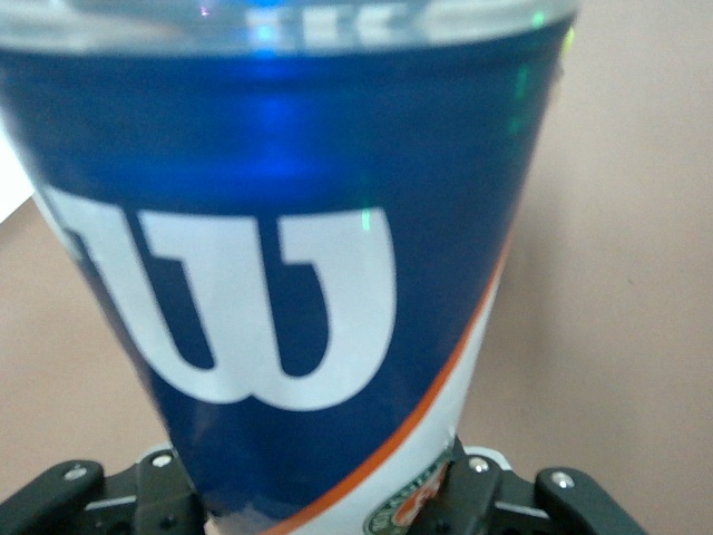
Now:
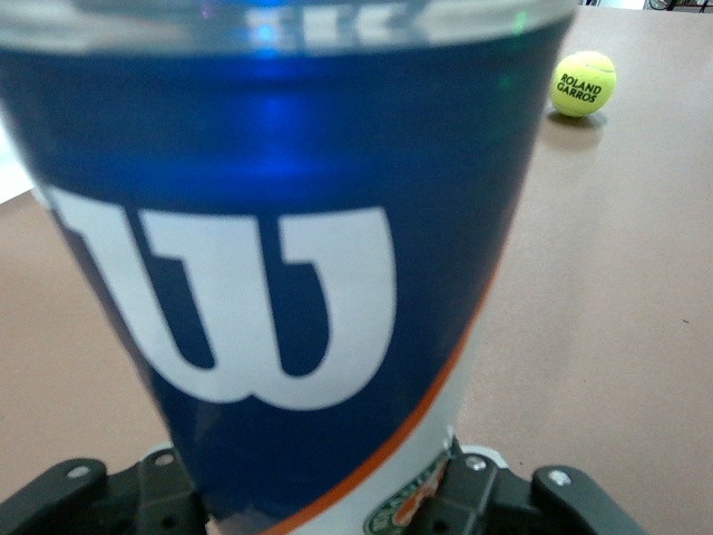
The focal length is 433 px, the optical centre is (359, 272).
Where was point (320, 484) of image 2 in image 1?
moved
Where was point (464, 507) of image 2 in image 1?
on the gripper
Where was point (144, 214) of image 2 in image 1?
moved
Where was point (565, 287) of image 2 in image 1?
[541, 259]
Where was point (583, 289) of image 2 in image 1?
[555, 260]
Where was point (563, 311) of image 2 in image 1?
[541, 282]
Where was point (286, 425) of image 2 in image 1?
moved
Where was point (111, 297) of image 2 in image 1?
on the gripper
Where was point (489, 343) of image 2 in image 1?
[490, 319]
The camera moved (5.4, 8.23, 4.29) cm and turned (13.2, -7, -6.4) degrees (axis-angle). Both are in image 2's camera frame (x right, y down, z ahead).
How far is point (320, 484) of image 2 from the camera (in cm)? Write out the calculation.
Same point in image 1: it moved, so can't triangulate
Estimated depth ≈ 8.3 cm
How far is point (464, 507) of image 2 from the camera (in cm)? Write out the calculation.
Same point in image 1: it moves with the camera, so can't triangulate
Estimated depth ≈ 8.9 cm
